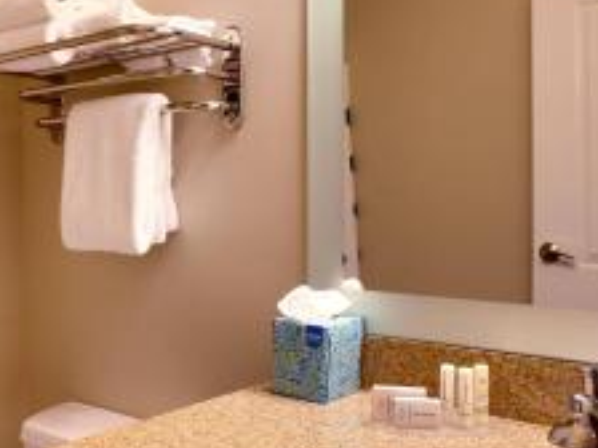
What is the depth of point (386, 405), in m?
1.034
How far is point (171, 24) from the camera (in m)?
1.344
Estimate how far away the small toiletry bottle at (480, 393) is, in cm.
104.2
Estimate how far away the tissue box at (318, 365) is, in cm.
114.1
